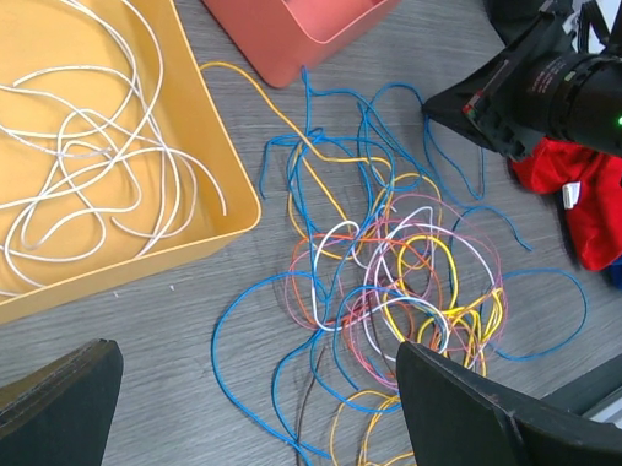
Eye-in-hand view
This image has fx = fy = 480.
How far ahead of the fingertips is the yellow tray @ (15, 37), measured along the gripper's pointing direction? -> 21.4 centimetres more.
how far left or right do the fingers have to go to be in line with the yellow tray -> Looks like 14.3 centimetres to the left.
